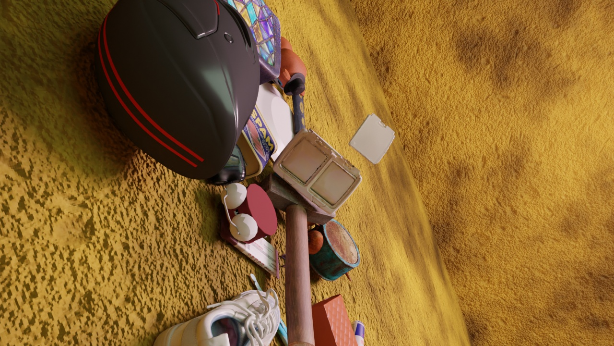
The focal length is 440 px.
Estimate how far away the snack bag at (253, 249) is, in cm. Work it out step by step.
Endpoints: (220, 221), (279, 266)
Real size ≈ 11.7 cm
Apparent size = √((279 - 220)² + (266 - 221)²) = 74 px
Distance = focal length × real size / apparent size = 440 × 11.7 / 74 = 69.6 cm
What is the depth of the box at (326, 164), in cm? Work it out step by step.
Endpoints: (373, 113), (303, 196)
Real size ≈ 18.3 cm
Apparent size = √((373 - 303)² + (196 - 113)²) = 109 px
Distance = focal length × real size / apparent size = 440 × 18.3 / 109 = 73.9 cm
